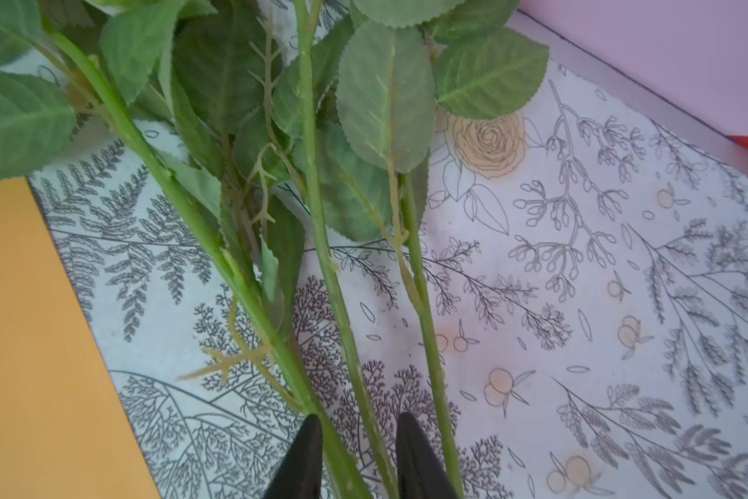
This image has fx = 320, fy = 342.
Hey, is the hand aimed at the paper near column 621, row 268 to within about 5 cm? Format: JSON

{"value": false}

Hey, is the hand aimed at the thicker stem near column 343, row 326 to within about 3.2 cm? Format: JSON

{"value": true}

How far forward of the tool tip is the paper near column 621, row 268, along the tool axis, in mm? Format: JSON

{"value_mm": 69}

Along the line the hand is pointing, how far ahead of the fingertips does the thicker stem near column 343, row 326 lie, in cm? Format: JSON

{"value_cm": 3.1}

